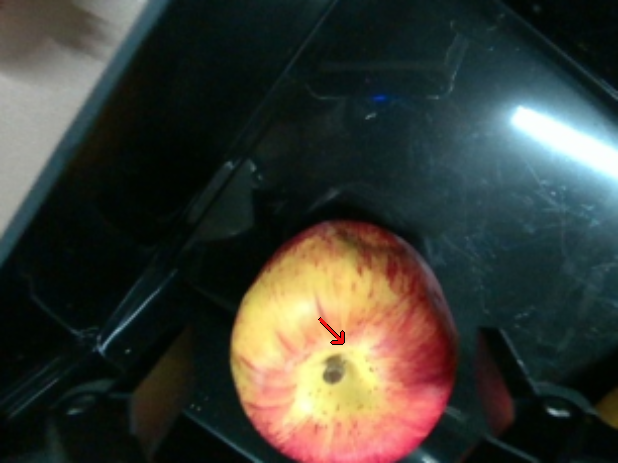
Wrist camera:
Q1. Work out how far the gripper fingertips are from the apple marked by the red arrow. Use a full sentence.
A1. The Euclidean distance from the gripper fingertips to the apple marked by the red arrow is 3.5 centimetres.

